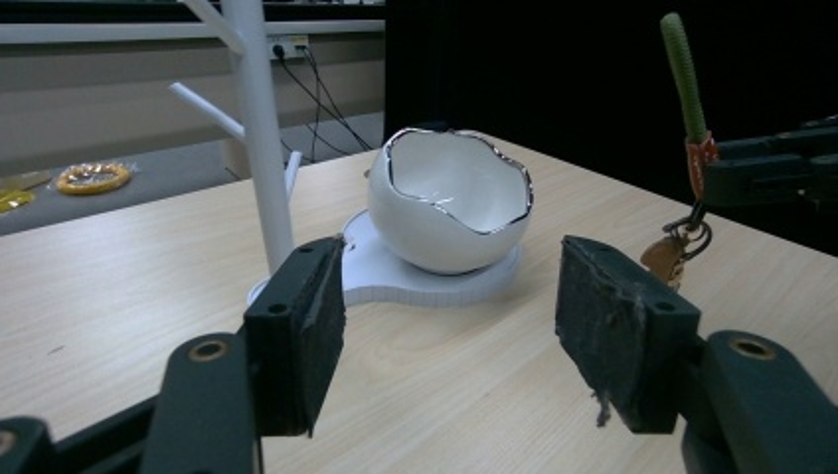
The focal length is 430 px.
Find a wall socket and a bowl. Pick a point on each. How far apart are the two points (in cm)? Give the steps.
Wall socket: at (291, 44), depth: about 156.5 cm
Bowl: at (449, 192), depth: about 40.2 cm
Gap across the image: about 83.0 cm
Depth gap = 156.5 - 40.2 = 116.3 cm
Distance = sqrt(gap across the image^2 + depth gap^2) = sqrt(83.0^2 + 116.3^2) = 142.9 cm
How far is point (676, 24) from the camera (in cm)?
21.6
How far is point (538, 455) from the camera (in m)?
0.238
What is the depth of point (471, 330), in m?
0.321
